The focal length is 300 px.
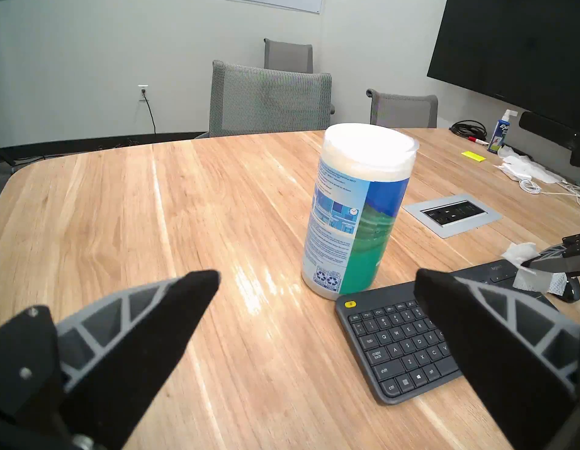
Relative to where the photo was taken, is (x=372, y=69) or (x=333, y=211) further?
(x=372, y=69)

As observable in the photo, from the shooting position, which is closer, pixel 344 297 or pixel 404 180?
pixel 404 180

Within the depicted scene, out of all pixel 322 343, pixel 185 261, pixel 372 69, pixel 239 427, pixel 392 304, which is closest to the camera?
pixel 239 427

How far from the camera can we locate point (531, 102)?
0.976m

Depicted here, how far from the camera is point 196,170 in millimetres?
657

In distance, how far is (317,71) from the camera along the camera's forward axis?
2.525 metres

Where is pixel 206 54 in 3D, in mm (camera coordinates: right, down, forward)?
(-680, -1334, 2191)

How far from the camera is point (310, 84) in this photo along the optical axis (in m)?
1.063

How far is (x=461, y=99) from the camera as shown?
138.4 centimetres

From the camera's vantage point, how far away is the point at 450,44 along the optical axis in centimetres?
123.9

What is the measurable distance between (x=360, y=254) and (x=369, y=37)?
2092 millimetres

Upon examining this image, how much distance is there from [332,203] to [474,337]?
0.804 ft

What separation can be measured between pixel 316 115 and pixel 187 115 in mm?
1695

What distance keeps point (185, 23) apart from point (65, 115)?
1133 millimetres

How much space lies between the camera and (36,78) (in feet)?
5.857

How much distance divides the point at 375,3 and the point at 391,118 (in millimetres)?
1194

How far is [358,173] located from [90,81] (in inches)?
98.25

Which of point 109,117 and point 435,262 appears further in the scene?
point 109,117

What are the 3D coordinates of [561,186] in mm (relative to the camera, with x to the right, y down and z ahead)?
(987, -125, 892)

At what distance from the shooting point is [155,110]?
90.41 inches

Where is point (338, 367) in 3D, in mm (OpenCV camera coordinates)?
(52, 156, 322)

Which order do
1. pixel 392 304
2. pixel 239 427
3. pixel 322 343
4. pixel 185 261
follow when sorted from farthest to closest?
1. pixel 185 261
2. pixel 392 304
3. pixel 322 343
4. pixel 239 427

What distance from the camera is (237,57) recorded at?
2297 millimetres
